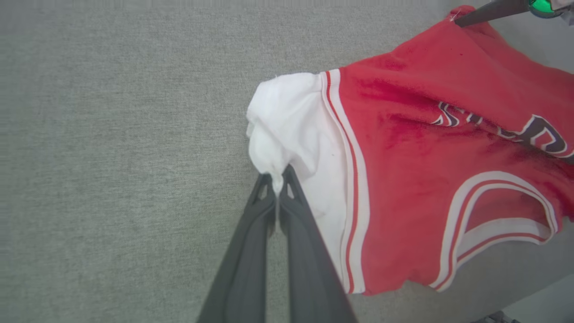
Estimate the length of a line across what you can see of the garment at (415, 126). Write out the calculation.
Real size ≈ 19.6 cm
Edge pixels: (387, 52), (467, 261)
Apparent size = √((467 - 387)² + (261 - 52)²) = 224 px
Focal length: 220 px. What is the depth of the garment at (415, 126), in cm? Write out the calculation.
Depth = focal length × real size / apparent size = 220 × 19.6 / 224 = 19.2 cm
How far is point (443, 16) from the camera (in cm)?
26.9
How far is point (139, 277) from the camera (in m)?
0.130
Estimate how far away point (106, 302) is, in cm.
12.4
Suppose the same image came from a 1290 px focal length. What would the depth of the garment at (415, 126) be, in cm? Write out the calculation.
Depth = focal length × real size / apparent size = 1290 × 19.6 / 224 = 112.9 cm
